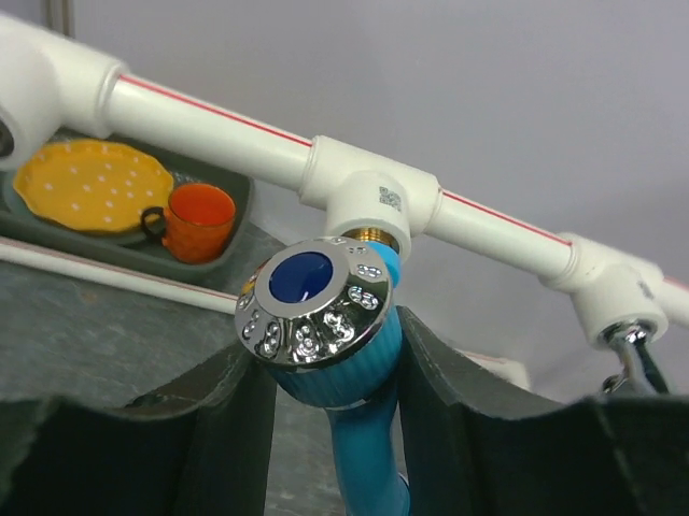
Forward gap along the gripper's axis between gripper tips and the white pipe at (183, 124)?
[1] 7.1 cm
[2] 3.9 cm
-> 1
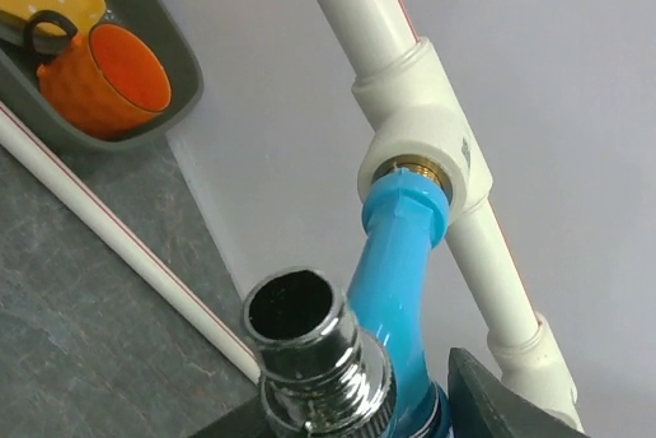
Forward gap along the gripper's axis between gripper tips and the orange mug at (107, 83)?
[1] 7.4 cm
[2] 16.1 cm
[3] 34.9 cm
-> 3
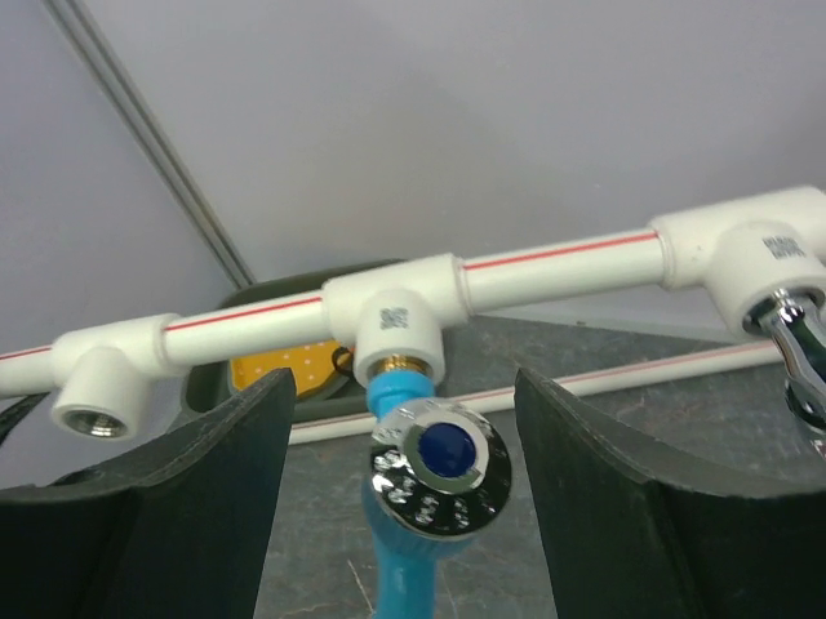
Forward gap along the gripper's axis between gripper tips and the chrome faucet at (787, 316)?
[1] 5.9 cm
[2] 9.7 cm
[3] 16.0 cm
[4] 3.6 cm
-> 4
